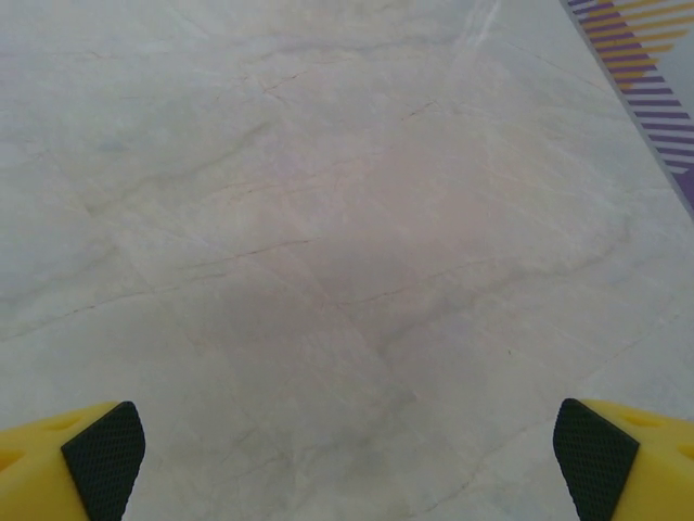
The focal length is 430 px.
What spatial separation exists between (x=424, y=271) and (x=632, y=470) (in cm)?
13.9

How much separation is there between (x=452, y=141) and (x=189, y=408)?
19.1 cm

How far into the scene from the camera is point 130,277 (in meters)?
0.175

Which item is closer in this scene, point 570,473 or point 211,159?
point 570,473

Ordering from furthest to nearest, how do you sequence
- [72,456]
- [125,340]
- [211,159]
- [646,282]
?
[646,282] → [211,159] → [125,340] → [72,456]

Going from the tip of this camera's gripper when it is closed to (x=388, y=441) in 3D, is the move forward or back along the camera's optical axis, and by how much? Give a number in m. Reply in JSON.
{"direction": "forward", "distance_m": 0.076}

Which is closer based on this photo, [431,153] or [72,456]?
[72,456]

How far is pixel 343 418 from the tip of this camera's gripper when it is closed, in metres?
0.081

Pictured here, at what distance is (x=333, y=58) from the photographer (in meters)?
0.251

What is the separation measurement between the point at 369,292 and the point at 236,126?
0.108m

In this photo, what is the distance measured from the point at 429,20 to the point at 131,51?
0.616 ft

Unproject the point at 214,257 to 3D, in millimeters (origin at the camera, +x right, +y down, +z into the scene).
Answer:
(-56, -2, 185)

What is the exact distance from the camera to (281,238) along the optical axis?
0.641 ft

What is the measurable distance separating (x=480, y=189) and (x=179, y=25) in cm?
19.1

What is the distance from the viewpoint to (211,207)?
0.638 feet

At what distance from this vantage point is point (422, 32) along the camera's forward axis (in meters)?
0.277

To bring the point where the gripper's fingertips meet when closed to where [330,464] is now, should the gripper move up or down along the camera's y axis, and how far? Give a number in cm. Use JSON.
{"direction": "down", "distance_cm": 4.2}

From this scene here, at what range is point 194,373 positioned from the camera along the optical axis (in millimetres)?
165

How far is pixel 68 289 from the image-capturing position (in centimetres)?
16.8

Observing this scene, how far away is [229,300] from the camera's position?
180 mm

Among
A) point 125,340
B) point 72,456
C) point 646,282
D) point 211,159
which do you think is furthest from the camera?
point 646,282

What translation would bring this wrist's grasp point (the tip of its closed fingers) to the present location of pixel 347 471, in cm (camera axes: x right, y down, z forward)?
(0.1, 4.5, 6.9)

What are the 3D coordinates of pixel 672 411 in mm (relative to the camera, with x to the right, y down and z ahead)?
(156, 70, 199)

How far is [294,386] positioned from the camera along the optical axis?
17.1cm

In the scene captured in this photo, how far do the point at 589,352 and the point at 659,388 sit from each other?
3.8 centimetres

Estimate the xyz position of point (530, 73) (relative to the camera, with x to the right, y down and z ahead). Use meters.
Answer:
(0.125, -0.125, 0.279)

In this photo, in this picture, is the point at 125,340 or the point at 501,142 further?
the point at 501,142
